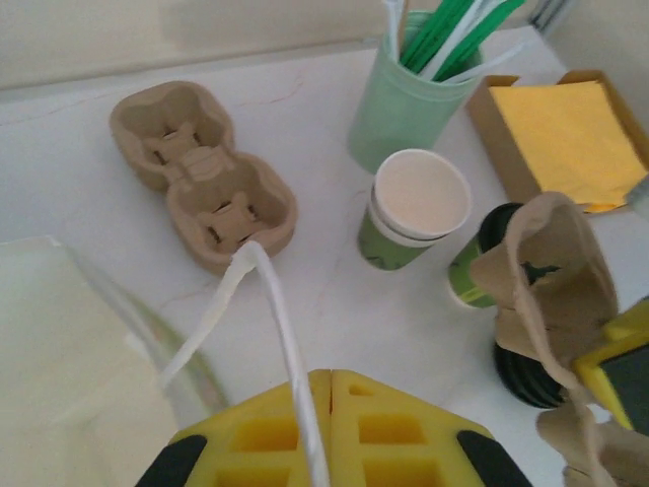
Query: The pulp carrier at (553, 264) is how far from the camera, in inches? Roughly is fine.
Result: About 11 inches.
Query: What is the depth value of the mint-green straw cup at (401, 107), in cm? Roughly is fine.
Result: About 40 centimetres.
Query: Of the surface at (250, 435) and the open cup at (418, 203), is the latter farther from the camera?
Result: Yep.
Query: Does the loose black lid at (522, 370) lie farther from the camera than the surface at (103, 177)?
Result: Nope.
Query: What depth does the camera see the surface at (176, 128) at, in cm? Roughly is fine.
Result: About 43 centimetres.
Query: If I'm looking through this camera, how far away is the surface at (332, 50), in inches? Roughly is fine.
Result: About 24 inches.
